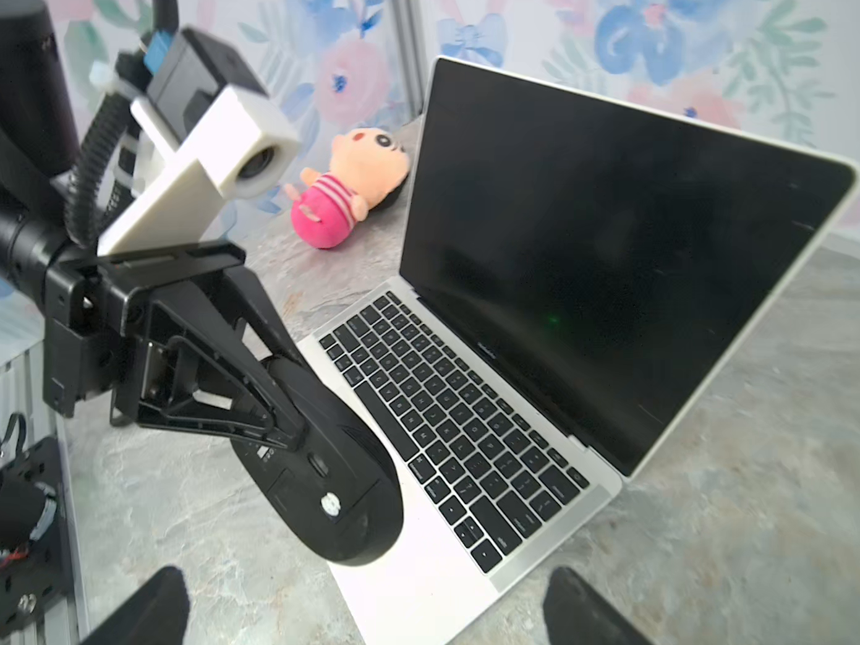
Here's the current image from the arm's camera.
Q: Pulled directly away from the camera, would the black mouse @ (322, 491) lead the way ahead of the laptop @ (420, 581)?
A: no
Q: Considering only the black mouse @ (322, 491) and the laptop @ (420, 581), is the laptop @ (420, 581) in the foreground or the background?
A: the background
